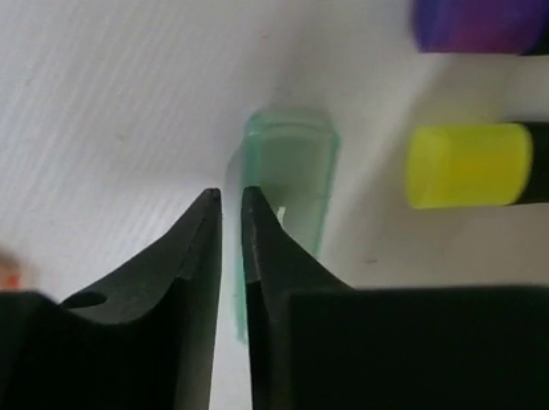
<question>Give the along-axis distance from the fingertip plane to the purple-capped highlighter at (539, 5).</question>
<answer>Around 3.3 cm to go.</answer>
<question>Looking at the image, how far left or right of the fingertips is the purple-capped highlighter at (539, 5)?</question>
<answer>8.2 cm to the right, approximately.</answer>
